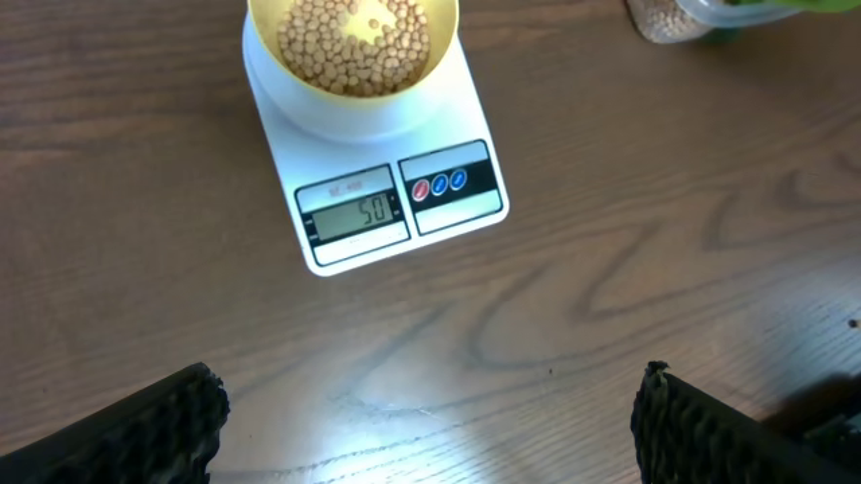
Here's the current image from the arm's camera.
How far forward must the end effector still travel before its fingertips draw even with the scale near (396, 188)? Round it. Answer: 22 centimeters
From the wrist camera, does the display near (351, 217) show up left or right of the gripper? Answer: left
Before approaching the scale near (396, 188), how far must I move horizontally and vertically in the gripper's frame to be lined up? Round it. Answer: 3 centimeters to the left, 3 centimeters down
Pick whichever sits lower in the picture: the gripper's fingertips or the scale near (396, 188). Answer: the gripper's fingertips
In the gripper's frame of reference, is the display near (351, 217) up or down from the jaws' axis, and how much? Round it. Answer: 4 centimeters down
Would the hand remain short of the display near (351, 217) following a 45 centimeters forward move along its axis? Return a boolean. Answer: false
